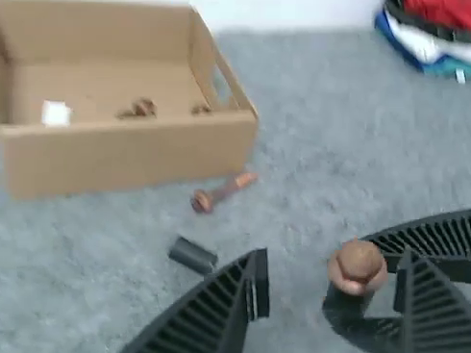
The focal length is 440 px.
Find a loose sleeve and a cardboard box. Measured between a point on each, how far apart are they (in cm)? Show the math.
Loose sleeve: pixel (192, 253), depth ≈ 28.6 cm
Cardboard box: pixel (123, 154), depth ≈ 30.4 cm
Gap across the image ≈ 8.4 cm
Depth gap = 30.4 - 28.6 = 1.8 cm
Distance = √(gap across the image² + depth gap²) = √(8.4² + 1.8²) = 8.6 cm
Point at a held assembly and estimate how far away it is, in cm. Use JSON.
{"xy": [355, 264], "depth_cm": 14.0}
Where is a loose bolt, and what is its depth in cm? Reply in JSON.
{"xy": [222, 192], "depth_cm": 33.4}
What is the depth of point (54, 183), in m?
0.29
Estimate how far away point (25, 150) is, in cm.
27.2
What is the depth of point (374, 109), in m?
0.49
